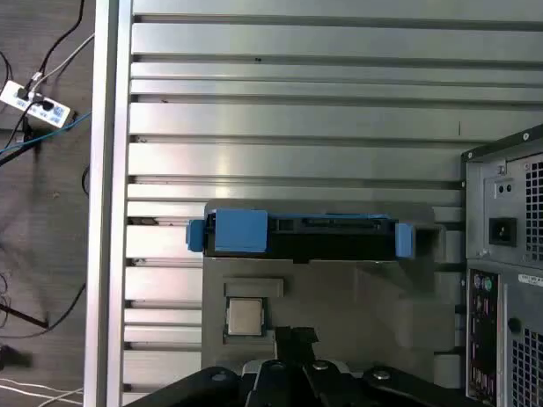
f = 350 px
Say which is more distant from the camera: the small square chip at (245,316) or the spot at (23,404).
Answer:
I think the spot at (23,404).
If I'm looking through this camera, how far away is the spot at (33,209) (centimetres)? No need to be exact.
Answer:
The spot at (33,209) sits about 117 cm away.
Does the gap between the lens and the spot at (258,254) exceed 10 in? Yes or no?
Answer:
No.
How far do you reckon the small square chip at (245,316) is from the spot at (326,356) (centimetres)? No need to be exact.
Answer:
About 8 cm apart.
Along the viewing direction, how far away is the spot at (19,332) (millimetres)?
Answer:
Close to 1145 mm.
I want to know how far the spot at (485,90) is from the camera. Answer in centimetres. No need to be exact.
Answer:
The depth is 35 cm.
